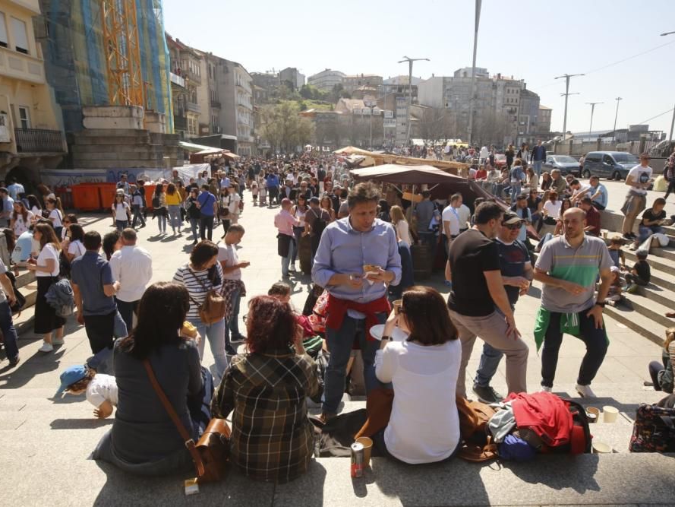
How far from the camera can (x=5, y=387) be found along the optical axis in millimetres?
5441

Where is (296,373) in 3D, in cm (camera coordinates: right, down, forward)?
(-24, 69, 258)

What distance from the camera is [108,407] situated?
358 cm

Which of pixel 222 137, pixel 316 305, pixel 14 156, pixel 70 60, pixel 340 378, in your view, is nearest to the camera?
pixel 340 378

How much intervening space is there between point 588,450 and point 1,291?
635 centimetres

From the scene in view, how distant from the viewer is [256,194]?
24.3 meters

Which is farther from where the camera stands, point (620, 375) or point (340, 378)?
point (620, 375)

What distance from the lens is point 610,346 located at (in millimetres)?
6582

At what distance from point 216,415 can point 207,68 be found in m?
62.8

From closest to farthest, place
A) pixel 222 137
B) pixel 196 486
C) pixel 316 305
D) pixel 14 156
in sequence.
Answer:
pixel 196 486
pixel 316 305
pixel 14 156
pixel 222 137

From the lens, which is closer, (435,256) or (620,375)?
(620,375)

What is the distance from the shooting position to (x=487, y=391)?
4612mm

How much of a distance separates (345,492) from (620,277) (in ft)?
26.2

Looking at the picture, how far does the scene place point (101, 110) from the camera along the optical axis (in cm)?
2187

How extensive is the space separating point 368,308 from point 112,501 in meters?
2.13

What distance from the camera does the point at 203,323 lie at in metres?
4.73

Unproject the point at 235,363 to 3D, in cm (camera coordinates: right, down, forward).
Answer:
(-59, 64, 259)

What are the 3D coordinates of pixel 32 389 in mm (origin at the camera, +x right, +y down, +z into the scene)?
(-3566, 1588, 5241)

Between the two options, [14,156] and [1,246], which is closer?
[1,246]

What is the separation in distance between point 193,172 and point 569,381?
2115 centimetres

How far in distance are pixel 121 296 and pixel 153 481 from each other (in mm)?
3305

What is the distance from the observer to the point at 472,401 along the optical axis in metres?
3.40

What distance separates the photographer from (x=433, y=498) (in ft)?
8.44
